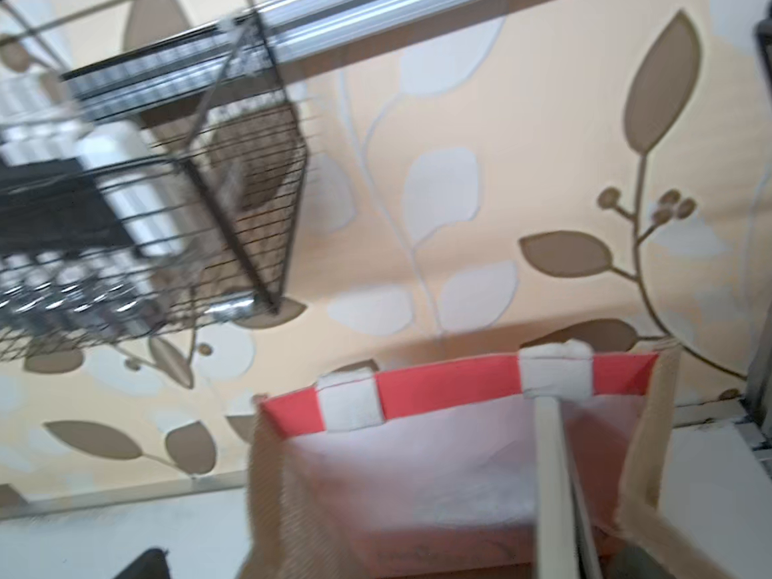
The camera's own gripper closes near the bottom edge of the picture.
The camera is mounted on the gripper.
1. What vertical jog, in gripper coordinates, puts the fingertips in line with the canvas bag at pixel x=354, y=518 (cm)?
20.9 cm down.
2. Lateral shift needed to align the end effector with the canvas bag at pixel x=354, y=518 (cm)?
2.4 cm to the left.
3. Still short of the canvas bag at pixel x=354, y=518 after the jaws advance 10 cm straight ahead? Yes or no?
Yes.
